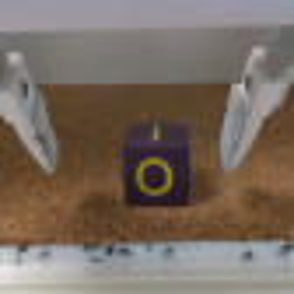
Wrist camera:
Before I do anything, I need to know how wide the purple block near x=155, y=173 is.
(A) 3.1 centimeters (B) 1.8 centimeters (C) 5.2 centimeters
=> (A)
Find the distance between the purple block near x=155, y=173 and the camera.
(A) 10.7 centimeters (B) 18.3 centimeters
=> (B)
